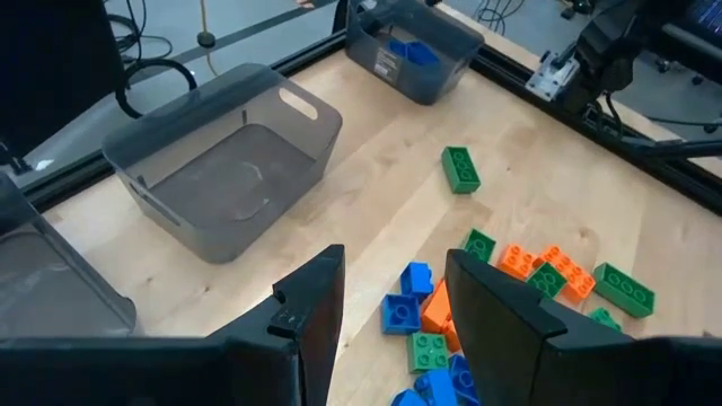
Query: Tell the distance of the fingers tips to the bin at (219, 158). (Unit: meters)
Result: About 0.370 m from the bin at (219, 158).
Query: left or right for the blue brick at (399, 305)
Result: I'm going with right.
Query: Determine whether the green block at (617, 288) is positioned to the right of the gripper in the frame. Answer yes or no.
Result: Yes
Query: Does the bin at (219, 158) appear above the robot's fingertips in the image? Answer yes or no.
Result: Yes.
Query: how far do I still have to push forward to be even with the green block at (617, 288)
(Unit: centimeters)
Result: 27.0 cm or so.
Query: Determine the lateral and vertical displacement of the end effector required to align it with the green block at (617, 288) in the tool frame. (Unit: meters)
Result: Move 0.285 m right and 0.177 m down.
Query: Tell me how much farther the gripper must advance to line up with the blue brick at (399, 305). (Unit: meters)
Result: About 0.200 m, forward only.
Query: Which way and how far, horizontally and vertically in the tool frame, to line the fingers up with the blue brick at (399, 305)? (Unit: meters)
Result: The gripper should go 0.023 m right and 0.151 m down.
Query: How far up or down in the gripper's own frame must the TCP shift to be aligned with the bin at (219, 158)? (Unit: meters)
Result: The up/down move of the end effector in its own frame that lines it up with the bin at (219, 158) is 0.036 m down.
